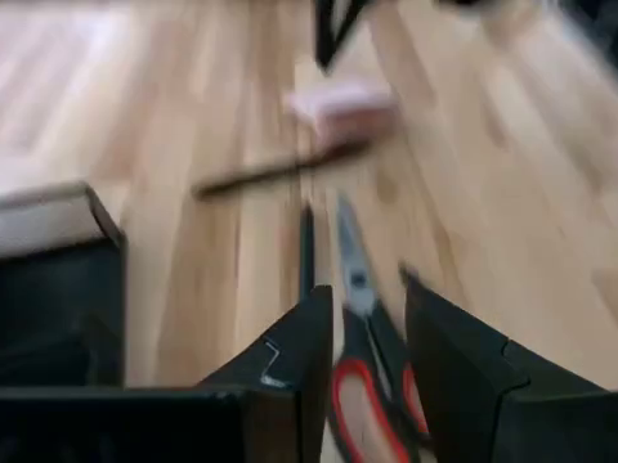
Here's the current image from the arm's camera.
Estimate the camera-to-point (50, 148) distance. around 14.4 in
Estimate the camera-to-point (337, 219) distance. around 11.7 in
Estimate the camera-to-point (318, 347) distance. around 2.9 in
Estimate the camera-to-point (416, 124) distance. around 14.3 in
